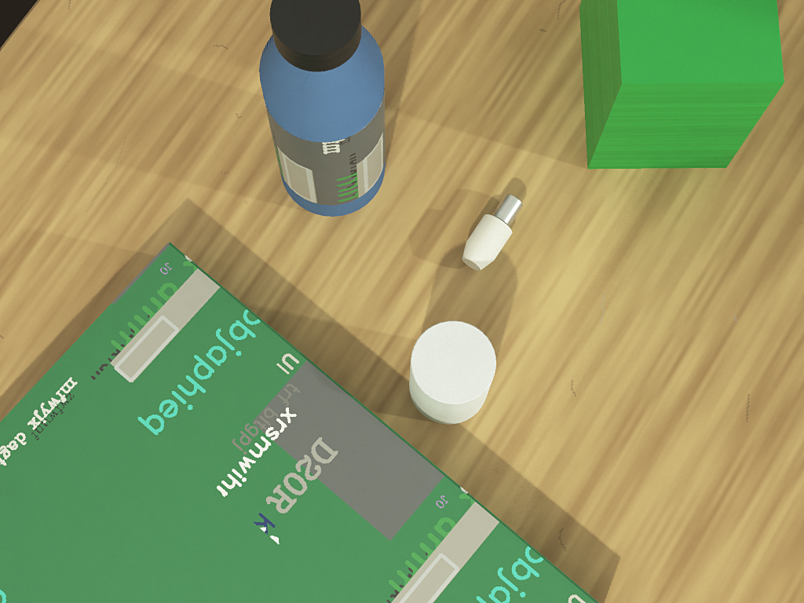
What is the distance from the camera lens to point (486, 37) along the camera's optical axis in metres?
0.600

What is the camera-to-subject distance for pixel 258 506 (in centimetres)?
51.8

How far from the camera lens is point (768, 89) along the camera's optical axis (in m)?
0.506

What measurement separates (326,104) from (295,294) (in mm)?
118

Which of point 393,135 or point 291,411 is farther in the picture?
point 393,135

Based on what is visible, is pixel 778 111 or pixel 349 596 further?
pixel 778 111

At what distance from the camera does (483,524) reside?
0.517m

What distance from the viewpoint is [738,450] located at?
1.816 ft

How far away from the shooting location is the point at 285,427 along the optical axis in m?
0.526

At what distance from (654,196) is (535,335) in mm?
81

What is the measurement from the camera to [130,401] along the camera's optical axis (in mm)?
528

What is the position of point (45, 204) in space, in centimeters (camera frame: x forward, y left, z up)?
(57.8, 15.2, 4.1)

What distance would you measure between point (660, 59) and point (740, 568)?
20.4 centimetres

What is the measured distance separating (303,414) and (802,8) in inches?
11.39

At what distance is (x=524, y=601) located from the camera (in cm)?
51.0

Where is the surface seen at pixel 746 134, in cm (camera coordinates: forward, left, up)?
(54.8, -13.9, 6.7)
